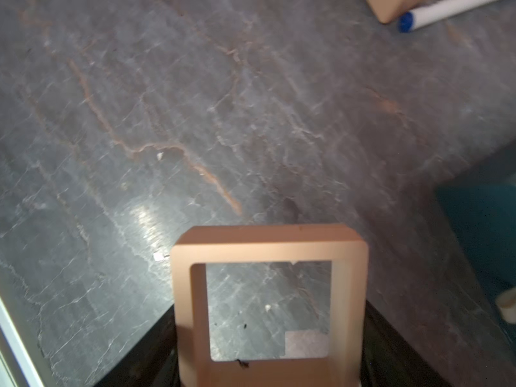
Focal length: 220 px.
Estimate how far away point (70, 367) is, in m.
0.175
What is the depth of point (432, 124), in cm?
20.9
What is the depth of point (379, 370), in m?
0.065
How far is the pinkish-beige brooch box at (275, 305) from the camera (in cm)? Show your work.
Real span ≈ 6.6 cm
Edges: (174, 305), (365, 305)
Apparent span = 365 - 174 = 191 px
Distance = focal length · real span / apparent span = 220 · 6.6 / 191 = 7.6 cm
